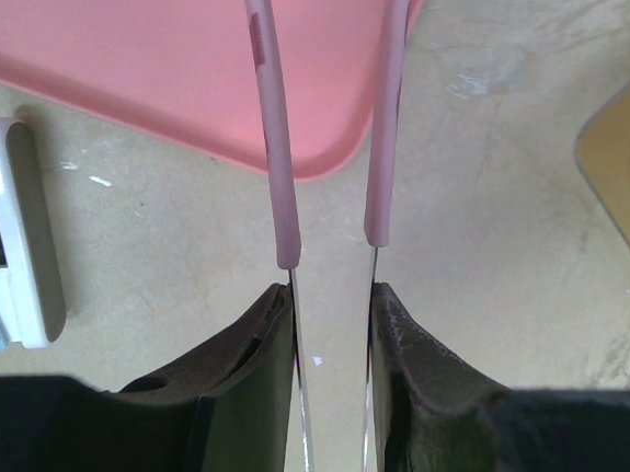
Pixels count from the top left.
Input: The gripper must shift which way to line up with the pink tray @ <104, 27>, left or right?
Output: left
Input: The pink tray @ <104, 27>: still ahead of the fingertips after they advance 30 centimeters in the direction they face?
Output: No
